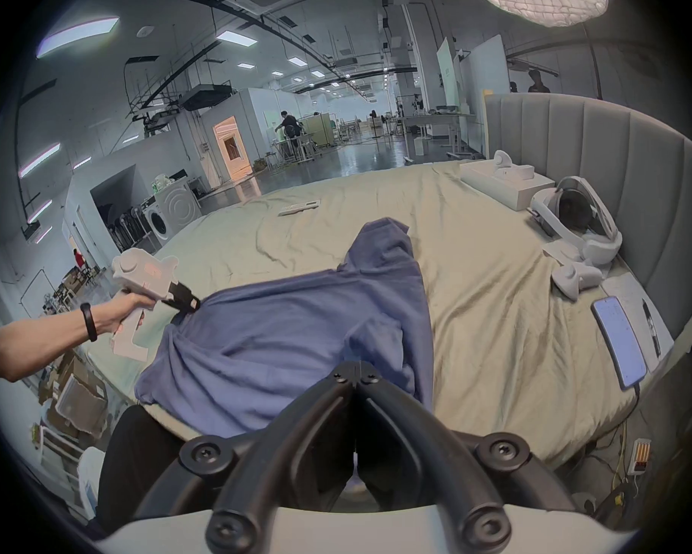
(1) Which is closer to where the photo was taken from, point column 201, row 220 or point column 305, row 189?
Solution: point column 305, row 189
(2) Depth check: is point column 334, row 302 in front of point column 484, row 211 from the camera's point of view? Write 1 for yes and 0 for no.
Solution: 1
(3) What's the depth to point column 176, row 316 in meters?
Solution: about 0.433m
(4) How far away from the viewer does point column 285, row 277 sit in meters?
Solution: about 0.451m
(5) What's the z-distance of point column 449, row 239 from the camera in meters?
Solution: about 0.425m
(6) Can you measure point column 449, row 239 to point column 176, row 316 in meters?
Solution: about 0.677m
